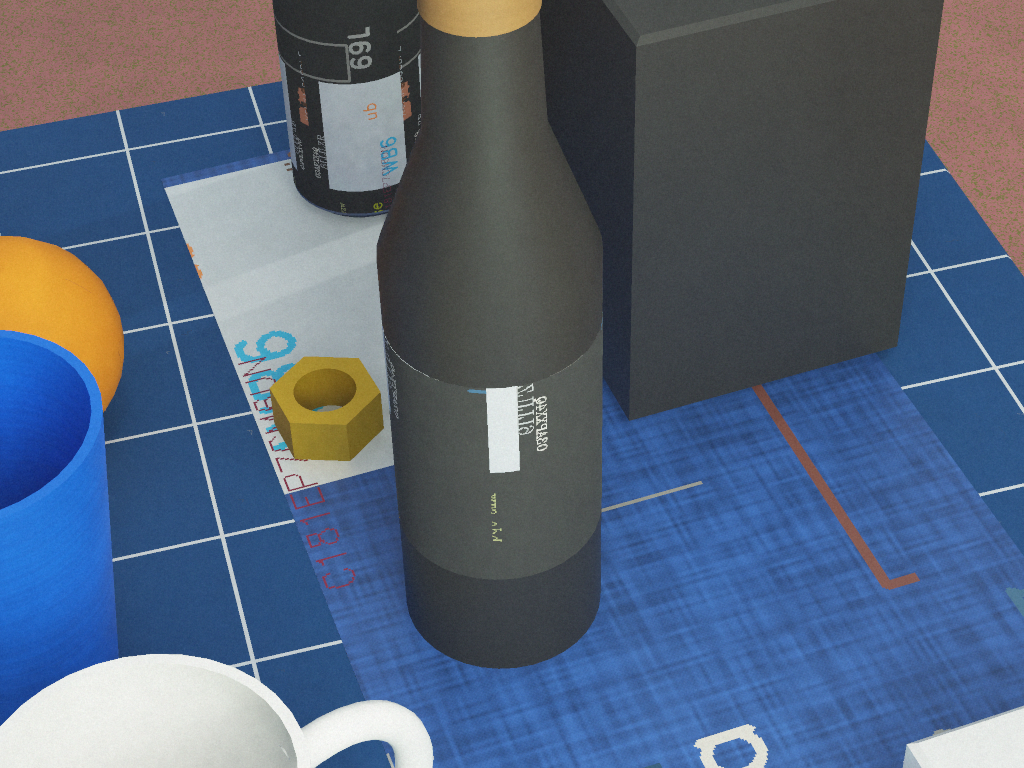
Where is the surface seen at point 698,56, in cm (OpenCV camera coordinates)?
(5.4, -9.5, 61.3)

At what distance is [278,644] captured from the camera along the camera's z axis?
64.1cm

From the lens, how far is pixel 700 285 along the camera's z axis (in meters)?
0.675

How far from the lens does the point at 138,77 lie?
2233 mm

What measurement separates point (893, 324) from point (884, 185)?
0.208 ft

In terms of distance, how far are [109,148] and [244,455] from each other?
0.604 ft

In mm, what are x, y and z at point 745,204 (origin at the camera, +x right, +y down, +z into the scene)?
(73, -56, 659)

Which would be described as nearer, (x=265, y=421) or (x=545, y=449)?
(x=545, y=449)

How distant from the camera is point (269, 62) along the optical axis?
2.248 meters

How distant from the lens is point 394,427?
59.0cm

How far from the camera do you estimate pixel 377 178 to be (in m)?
0.774

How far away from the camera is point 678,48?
0.609m

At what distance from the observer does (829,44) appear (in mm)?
628

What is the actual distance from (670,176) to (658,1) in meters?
0.054

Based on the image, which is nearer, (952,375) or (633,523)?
(633,523)

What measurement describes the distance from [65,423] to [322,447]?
0.385ft

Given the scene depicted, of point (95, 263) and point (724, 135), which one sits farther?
point (95, 263)
